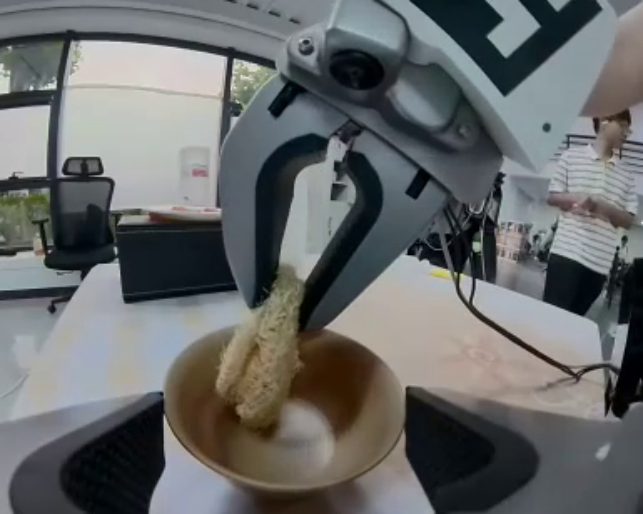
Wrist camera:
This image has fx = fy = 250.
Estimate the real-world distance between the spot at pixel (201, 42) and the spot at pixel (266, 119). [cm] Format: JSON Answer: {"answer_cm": 340}
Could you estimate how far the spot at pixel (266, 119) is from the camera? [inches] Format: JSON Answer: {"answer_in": 4}
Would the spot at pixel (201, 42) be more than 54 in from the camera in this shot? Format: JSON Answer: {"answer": true}
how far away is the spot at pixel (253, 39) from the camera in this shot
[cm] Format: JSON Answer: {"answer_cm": 228}
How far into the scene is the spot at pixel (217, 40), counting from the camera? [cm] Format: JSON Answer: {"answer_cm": 220}
